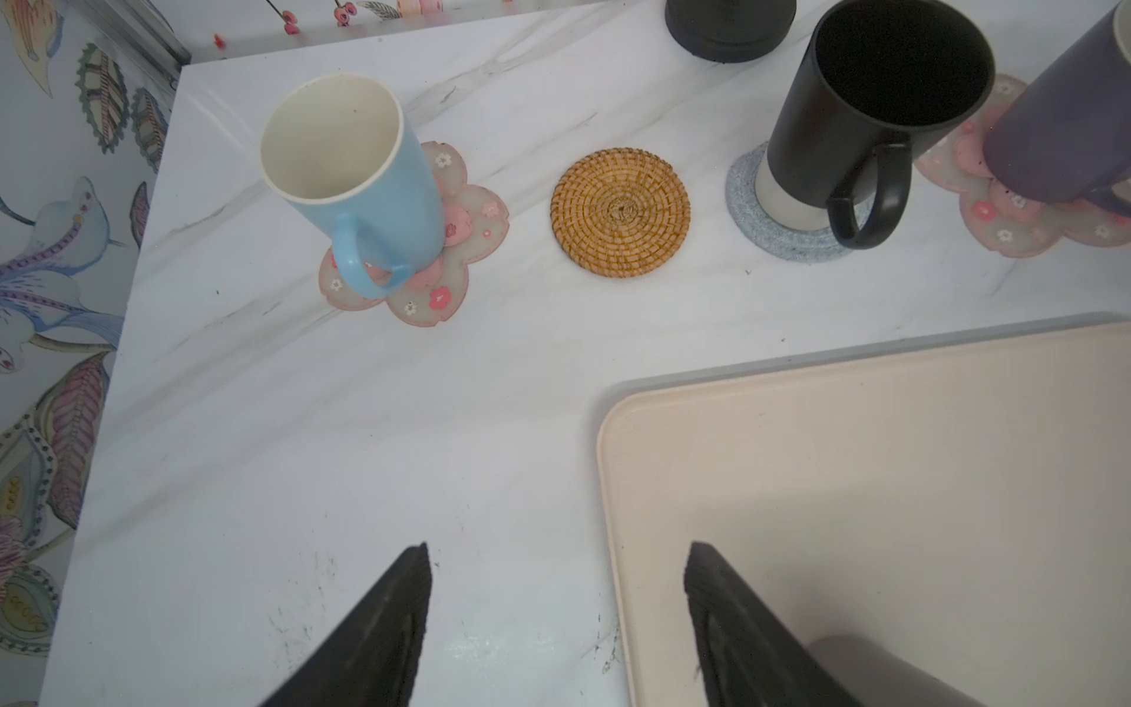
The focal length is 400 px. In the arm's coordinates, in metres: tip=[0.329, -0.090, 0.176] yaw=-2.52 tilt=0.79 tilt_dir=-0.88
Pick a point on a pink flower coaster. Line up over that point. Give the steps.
Pink flower coaster: at (475, 245)
Spot straight below the gripper: (573, 518)
Offset right in the image ≈ -0.074 m
Offset up in the image ≈ 0.187 m
Image right, in the arm's axes = (cos(yaw), sin(yaw)) = (cos(-2.52), sin(-2.52)) = (-0.813, -0.582)
Image up, in the arm's axes = (-sin(yaw), cos(yaw)) = (0.582, -0.813)
Move = offset right · image right + offset up · image up = -0.074 · (-0.813, -0.582) + 0.187 · (0.582, -0.813) = (0.169, -0.109) m
Target = tip + move = (0.329, -0.090) + (0.169, -0.109) = (0.498, -0.199) m
Distance to move = √(0.169² + (-0.109)²) = 0.201 m
Already lined up (within 0.02 m)? 0.201 ≥ 0.02, so no
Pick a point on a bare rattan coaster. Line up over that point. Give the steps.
Bare rattan coaster: at (619, 211)
Spot straight below the gripper: (573, 518)
Offset right in the image ≈ 0.039 m
Offset up in the image ≈ 0.208 m
Image right, in the arm's axes = (cos(yaw), sin(yaw)) = (cos(-2.52), sin(-2.52)) = (-0.813, -0.582)
Image up, in the arm's axes = (-sin(yaw), cos(yaw)) = (0.582, -0.813)
Move = offset right · image right + offset up · image up = 0.039 · (-0.813, -0.582) + 0.208 · (0.582, -0.813) = (0.089, -0.192) m
Target = tip + move = (0.329, -0.090) + (0.089, -0.192) = (0.418, -0.282) m
Distance to move = √(0.089² + (-0.192)²) = 0.212 m
Already lined up (within 0.02 m)? 0.212 ≥ 0.02, so no
